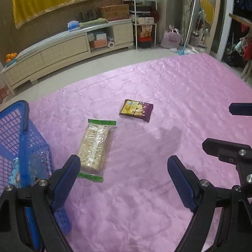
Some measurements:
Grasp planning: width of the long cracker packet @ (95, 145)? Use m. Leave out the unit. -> 0.059
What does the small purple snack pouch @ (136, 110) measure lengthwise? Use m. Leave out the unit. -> 0.068
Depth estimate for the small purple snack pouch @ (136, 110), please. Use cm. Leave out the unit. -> 29.0
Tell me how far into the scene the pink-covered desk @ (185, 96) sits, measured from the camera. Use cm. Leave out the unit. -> 32.2
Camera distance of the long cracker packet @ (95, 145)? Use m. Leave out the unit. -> 0.240
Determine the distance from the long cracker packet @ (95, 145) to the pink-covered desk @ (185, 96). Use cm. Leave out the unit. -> 25.9
